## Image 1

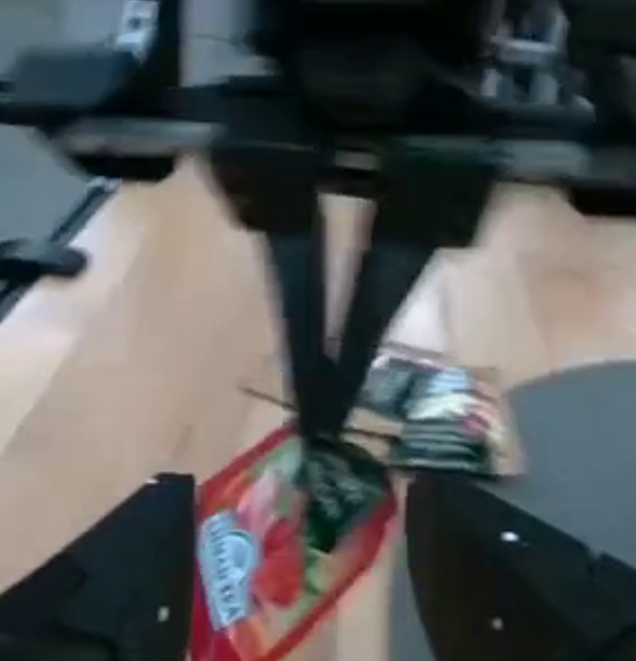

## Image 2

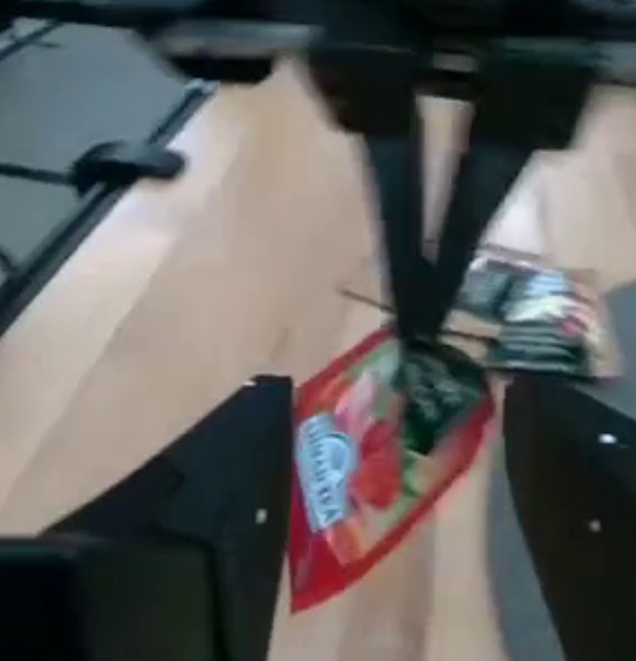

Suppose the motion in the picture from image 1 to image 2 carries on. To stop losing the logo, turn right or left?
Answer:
right
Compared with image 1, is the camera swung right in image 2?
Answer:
no
